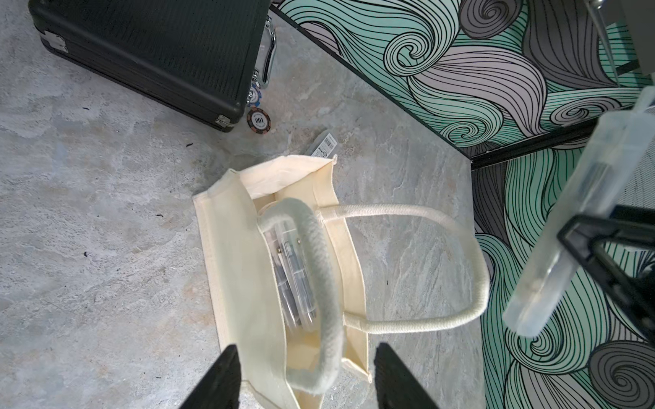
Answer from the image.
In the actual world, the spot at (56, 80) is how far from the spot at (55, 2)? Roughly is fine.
7 cm
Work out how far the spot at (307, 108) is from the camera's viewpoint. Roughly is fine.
48 cm
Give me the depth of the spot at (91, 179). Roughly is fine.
26 cm
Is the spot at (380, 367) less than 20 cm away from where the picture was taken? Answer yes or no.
yes
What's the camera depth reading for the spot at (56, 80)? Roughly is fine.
25 cm
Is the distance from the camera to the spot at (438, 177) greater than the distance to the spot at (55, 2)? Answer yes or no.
yes
